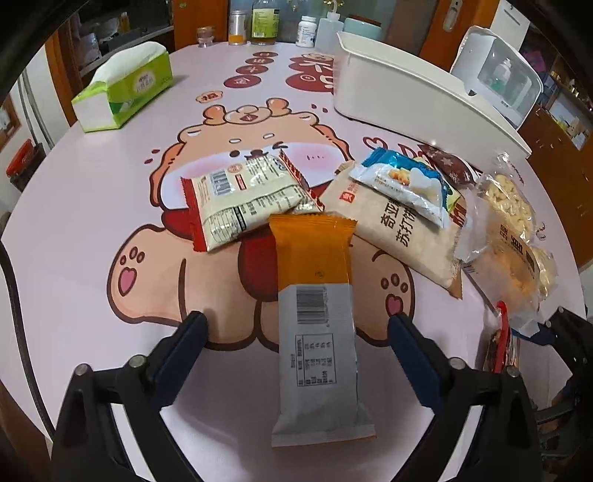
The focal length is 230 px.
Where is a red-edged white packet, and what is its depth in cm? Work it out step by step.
Location: (244, 196)
Opposite edges: (192, 217), (297, 178)
Span in pixels = sqrt((297 - 192)**2 + (217 - 178)**2) = 112 px
Actual span ~ 7.2 cm
Depth = focal length * actual span / span in pixels = 230 * 7.2 / 112 = 14.8 cm
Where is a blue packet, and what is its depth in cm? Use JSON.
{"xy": [403, 182], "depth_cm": 13.7}
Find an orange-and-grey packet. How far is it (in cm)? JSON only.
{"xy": [315, 303], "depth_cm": 10.7}
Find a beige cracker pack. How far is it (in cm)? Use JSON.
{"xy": [403, 230], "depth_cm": 14.4}
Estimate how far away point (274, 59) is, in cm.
33.6
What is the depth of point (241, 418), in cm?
9.3
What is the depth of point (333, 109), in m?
0.239
